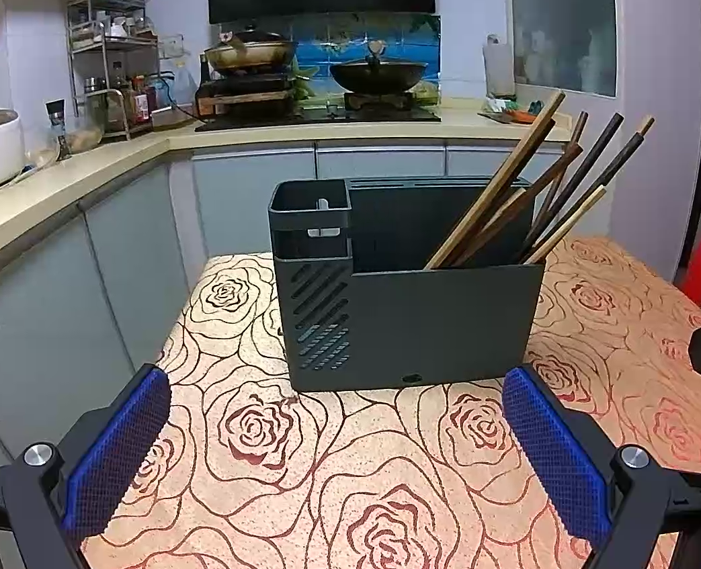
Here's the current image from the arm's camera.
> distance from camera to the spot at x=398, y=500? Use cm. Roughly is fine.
approximately 25 centimetres
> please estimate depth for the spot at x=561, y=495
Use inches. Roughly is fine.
approximately 3 inches
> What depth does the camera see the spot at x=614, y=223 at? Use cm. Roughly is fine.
approximately 89 centimetres
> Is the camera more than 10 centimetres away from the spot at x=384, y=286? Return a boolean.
true
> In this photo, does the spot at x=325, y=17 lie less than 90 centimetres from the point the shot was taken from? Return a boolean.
false
